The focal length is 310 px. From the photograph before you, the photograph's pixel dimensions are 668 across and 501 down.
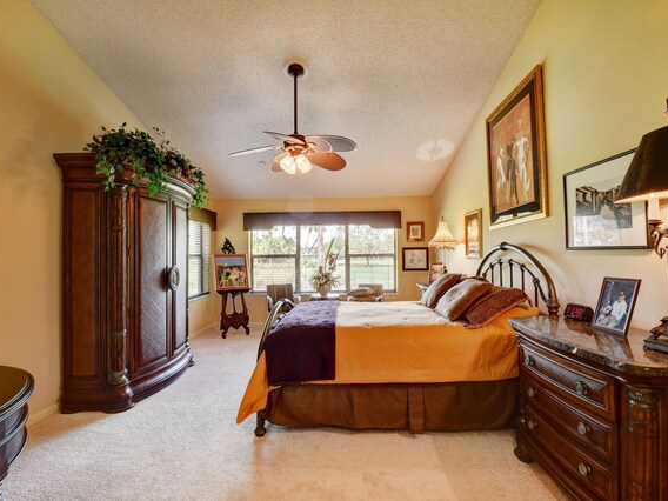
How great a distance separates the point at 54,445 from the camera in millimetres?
2165

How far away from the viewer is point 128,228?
2.77 metres

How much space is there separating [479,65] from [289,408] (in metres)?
3.58

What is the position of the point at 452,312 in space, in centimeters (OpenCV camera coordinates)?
(99, 52, 256)

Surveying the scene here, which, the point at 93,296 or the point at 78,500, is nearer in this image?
the point at 78,500

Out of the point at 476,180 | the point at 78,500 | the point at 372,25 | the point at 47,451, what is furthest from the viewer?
the point at 476,180

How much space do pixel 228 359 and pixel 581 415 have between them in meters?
3.57

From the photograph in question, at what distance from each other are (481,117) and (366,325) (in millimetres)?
2824

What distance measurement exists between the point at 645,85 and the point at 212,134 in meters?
4.02

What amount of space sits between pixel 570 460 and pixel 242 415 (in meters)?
1.99

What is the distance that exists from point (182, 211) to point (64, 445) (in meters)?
2.32

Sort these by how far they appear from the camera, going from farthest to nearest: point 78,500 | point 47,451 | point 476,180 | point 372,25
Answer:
1. point 476,180
2. point 372,25
3. point 47,451
4. point 78,500

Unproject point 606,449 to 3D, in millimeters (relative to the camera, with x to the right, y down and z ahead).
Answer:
(1194, 875, 1348)

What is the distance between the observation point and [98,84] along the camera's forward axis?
10.4 feet

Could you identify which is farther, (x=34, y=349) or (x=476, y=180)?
(x=476, y=180)

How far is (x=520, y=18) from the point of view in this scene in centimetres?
259

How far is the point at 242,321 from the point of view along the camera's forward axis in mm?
5058

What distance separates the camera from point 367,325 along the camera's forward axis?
243 cm

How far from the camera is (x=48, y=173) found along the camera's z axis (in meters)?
2.60

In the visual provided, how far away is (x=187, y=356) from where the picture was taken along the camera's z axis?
358 cm

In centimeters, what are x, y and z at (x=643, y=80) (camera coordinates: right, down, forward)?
(169, -93, 168)

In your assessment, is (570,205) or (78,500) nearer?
(78,500)

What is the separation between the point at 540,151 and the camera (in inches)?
99.2
